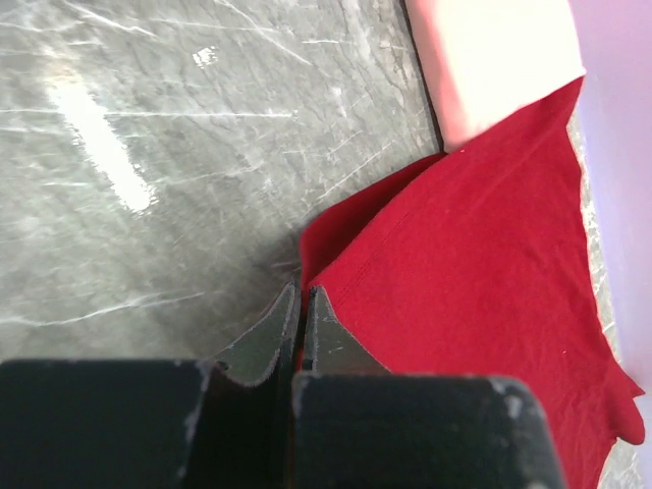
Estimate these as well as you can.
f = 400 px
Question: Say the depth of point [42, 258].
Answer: About 19.7 cm

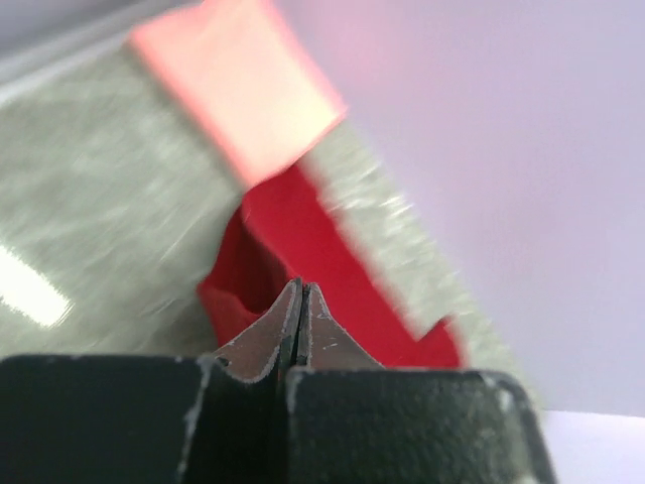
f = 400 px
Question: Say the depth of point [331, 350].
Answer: About 8.3 cm

